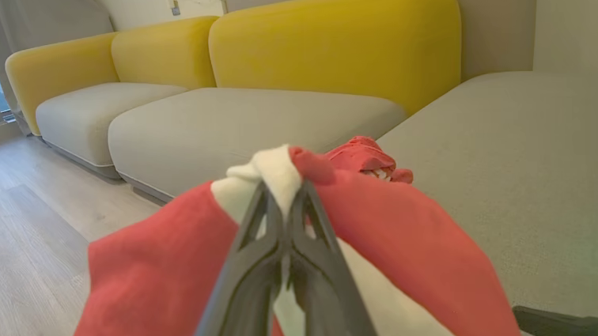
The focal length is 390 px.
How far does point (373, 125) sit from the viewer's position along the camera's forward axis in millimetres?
1085

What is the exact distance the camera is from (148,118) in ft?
4.78

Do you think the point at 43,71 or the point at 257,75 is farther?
the point at 43,71

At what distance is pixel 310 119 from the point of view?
1.09 meters

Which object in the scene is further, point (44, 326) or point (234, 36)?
point (234, 36)

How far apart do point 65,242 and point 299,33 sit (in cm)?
118.1

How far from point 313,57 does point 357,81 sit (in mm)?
215

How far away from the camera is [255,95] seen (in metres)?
1.45

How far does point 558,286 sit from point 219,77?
1772 mm

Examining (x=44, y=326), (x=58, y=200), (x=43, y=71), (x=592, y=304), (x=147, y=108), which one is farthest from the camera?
(x=43, y=71)

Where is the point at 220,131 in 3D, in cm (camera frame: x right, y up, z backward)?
(-23.6, 11.0, -114.4)

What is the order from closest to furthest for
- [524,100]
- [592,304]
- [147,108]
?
[592,304] → [524,100] → [147,108]

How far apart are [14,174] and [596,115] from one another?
9.065 ft

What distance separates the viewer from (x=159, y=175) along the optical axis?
4.637 ft

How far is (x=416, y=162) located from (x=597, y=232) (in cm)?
29.7

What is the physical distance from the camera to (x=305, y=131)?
39.73 inches

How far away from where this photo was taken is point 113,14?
3.10 m

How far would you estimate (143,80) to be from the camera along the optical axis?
98.46 inches

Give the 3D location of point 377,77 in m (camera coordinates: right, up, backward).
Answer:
(0.265, 0.311, -1.302)

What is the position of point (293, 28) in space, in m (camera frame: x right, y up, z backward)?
(-0.023, 0.549, -1.480)

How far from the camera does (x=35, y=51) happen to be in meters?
2.44

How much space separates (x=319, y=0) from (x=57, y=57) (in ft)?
6.61
